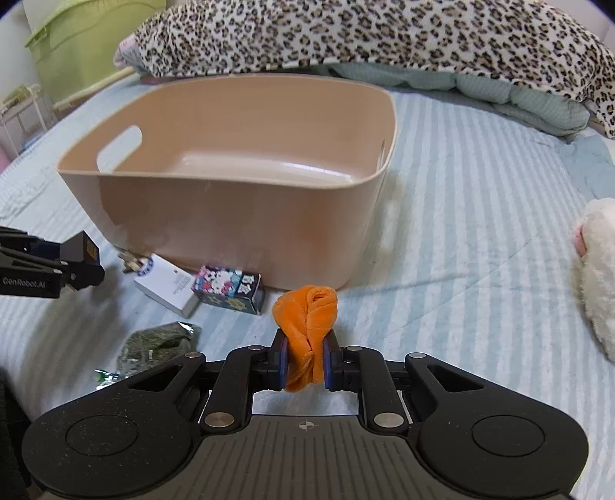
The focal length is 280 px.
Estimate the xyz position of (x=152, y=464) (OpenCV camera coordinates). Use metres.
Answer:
(-0.029, 0.037, 0.039)

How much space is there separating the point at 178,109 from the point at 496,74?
0.61 m

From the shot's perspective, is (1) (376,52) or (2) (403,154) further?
(1) (376,52)

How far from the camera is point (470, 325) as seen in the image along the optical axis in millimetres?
195

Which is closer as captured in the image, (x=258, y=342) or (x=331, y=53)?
(x=258, y=342)

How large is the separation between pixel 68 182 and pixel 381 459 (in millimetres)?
276

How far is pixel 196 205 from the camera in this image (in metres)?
0.16

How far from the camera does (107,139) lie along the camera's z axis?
23.6cm

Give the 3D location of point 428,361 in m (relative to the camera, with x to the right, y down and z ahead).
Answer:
(0.040, 0.030, 0.085)

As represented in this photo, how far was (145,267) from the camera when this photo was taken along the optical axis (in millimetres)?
218

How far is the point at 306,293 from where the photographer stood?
0.445ft

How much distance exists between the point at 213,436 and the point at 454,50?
0.68 m

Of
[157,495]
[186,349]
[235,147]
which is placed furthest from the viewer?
[235,147]

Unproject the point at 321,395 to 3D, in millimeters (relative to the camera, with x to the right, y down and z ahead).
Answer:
(10, 81, 173)

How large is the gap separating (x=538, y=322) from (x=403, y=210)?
174 mm

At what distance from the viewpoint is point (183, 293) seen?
0.21 metres

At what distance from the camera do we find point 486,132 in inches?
15.78

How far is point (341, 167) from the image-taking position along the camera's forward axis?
0.32 m

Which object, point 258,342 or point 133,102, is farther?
point 133,102

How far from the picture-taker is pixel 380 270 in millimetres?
230

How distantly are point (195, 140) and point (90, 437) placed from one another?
37.8 cm

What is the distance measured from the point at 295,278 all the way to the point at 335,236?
0.05m

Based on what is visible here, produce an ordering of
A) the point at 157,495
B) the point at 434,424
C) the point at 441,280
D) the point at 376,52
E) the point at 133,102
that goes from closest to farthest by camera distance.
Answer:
the point at 157,495 < the point at 434,424 < the point at 441,280 < the point at 133,102 < the point at 376,52
